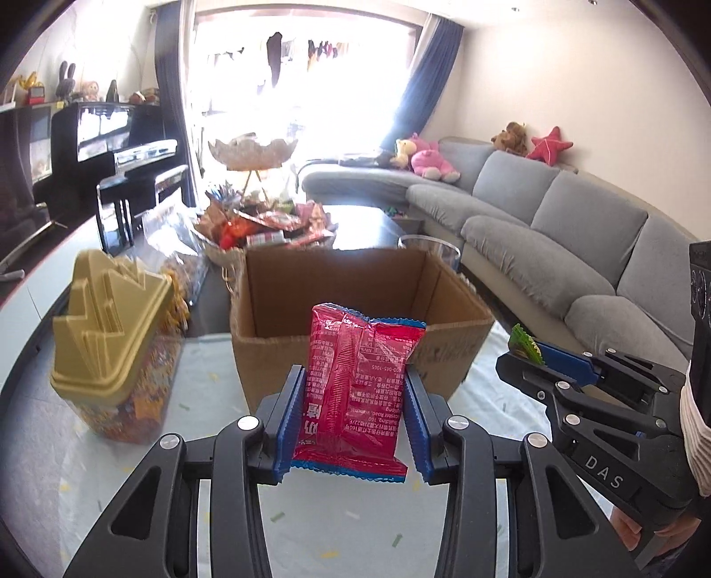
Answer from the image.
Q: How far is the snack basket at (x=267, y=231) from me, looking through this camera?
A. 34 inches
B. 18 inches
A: B
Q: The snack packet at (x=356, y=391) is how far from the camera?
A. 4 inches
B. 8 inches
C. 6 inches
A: A
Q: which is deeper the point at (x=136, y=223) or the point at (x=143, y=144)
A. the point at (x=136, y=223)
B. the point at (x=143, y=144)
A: A
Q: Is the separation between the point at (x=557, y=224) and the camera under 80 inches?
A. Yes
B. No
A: A
